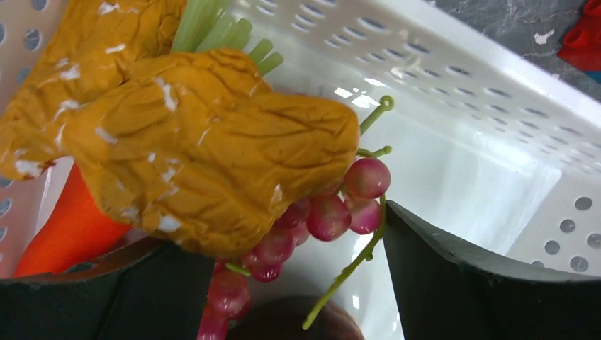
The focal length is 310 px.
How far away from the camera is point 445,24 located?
0.232ft

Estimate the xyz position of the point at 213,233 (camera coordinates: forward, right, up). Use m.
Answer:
(0.085, -0.026, -0.017)

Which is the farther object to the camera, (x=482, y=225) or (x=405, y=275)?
(x=482, y=225)

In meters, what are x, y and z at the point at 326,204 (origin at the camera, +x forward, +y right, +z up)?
(0.121, 0.008, -0.013)

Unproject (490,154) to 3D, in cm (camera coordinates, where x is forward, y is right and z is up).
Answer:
(17.2, 10.5, 1.0)

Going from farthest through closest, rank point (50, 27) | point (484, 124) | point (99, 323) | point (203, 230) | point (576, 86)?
point (576, 86), point (484, 124), point (50, 27), point (203, 230), point (99, 323)

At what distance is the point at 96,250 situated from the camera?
0.448 ft

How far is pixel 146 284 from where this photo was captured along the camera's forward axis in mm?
79

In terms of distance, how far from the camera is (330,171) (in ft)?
0.290

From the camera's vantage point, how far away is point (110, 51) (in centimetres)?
9.7

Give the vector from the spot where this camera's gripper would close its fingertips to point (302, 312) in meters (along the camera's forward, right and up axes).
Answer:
(0.002, 0.000, -0.051)

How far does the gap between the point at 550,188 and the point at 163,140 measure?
0.211 meters

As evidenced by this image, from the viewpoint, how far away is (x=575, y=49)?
0.154 metres

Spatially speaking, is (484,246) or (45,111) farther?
(484,246)

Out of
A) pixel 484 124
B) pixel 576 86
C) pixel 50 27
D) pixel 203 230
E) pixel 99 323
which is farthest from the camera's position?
pixel 576 86

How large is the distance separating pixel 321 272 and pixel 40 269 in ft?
0.453

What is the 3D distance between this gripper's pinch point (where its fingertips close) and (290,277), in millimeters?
56

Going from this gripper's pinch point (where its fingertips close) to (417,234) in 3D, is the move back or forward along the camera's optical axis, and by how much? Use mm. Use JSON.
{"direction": "back", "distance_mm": 46}

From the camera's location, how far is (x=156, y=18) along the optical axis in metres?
0.101

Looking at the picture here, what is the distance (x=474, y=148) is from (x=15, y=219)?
0.232 metres

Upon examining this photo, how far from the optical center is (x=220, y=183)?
8.8cm

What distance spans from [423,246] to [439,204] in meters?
0.090

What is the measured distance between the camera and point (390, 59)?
0.107 metres

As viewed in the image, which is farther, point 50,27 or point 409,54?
point 50,27

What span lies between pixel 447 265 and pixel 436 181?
0.332 feet

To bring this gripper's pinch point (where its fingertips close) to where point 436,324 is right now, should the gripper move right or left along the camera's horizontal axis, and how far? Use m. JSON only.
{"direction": "right", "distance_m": 0.041}

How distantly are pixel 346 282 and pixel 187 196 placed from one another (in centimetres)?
13.4
